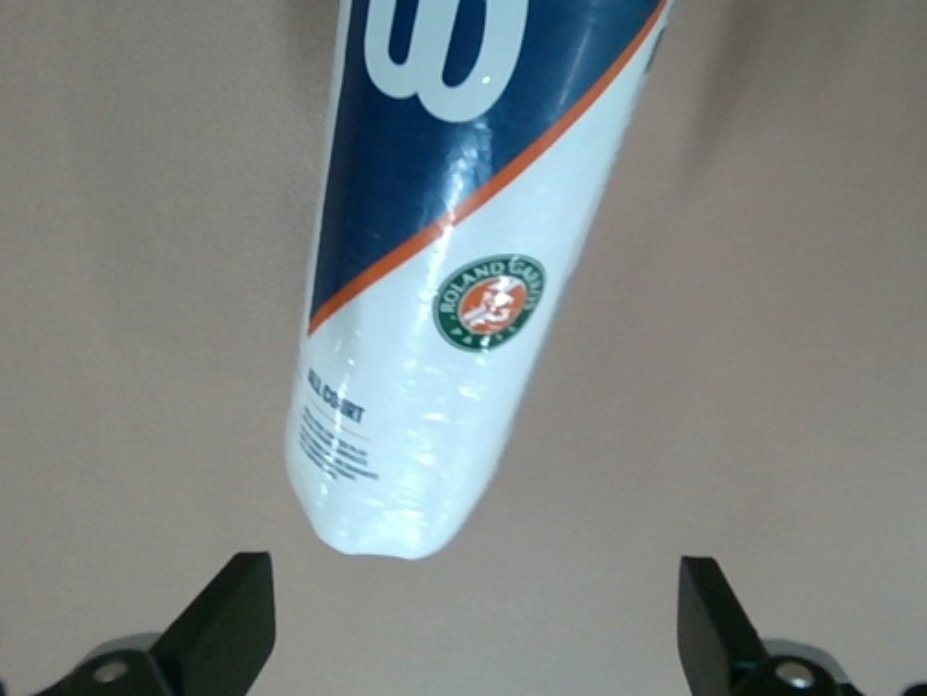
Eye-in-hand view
Which way is the can at (503, 6) from the fingertips, left or right, and how far? Use a full sentence. The side offset from the fingertips to the can at (503, 6) works out to 0.3 inches to the right.
Tell me the distance from the viewpoint to the can at (503, 6). Use a full sentence. From where the picture was taken, the can at (503, 6) is about 5.2 inches away.
Tool frame: the can at (503, 6)'s up/down offset from the tool axis? Use a full sentence. In the wrist camera image, the vertical offset of the can at (503, 6) from the gripper's pointing line is 4.9 inches up.
